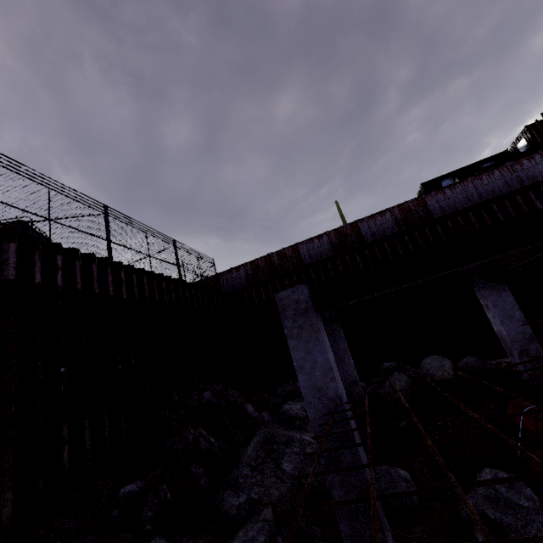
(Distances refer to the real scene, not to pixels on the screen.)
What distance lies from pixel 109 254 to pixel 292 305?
7.75 meters

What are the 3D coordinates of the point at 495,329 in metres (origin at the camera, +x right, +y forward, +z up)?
(6.87, 8.31, -1.78)

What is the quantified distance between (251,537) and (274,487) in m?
1.58

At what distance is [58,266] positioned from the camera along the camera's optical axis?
693 cm

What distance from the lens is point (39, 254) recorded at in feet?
21.6

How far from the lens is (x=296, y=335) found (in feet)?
15.3

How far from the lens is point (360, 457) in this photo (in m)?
4.00

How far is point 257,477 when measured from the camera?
6172 mm

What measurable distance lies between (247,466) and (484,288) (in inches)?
327

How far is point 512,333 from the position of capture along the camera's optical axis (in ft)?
25.5

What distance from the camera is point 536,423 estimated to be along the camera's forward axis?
18.2 feet

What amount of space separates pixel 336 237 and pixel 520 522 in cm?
1439

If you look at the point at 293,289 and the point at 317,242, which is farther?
the point at 317,242

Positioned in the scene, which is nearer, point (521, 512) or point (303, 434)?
point (521, 512)

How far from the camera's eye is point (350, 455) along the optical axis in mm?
4047

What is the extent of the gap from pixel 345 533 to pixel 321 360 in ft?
7.75

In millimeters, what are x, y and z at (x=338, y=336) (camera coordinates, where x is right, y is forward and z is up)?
(2258, 9203, -2200)

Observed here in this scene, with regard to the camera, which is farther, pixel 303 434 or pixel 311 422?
pixel 303 434

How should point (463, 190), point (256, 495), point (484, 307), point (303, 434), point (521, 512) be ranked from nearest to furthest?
point (521, 512) < point (256, 495) < point (303, 434) < point (484, 307) < point (463, 190)

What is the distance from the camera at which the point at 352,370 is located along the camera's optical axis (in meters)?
8.84

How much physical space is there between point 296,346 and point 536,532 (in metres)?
4.33

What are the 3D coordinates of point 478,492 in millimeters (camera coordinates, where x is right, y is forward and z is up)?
(3641, 4785, -3895)

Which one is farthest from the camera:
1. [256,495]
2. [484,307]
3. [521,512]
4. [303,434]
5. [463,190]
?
[463,190]
